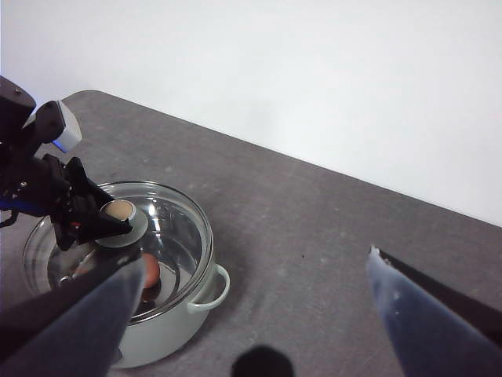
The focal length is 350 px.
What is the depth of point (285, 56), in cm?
75.9
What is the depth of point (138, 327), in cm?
41.8
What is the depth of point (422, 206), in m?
0.815
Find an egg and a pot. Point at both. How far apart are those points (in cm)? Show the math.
Egg: pixel (152, 266), depth ≈ 50.3 cm
Pot: pixel (175, 306), depth ≈ 43.6 cm
Offset across the image ≈ 5.9 cm
Depth offset = 50.3 − 43.6 = 6.7 cm
Distance = √(offset across the image² + depth offset²) = √(5.9² + 6.7²) = 8.9 cm
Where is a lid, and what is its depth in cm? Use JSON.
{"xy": [178, 236], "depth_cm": 58.0}
